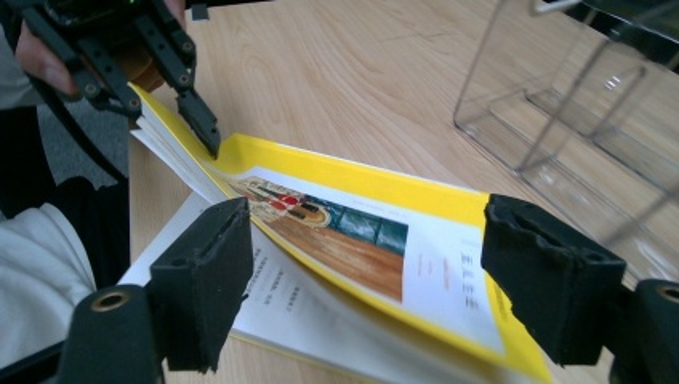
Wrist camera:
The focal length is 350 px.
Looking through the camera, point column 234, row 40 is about 42 centimeters away.
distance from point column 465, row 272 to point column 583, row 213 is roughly 12 centimeters
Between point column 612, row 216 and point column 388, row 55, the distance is 28 centimeters.
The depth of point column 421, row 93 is 36 centimeters.
